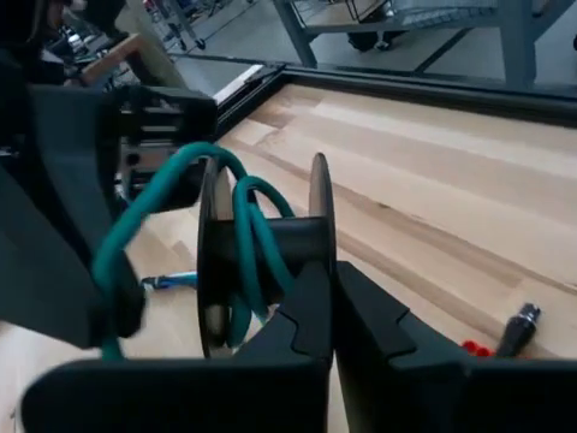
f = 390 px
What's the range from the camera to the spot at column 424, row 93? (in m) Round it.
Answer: It's roughly 0.43 m from the lens.
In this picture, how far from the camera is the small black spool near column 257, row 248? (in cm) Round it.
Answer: About 11 cm.
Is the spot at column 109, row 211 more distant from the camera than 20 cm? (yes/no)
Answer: no
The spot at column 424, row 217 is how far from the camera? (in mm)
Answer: Approximately 328 mm.
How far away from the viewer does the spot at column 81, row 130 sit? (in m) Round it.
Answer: Maybe 0.12 m.
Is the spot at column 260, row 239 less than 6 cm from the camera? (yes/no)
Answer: no
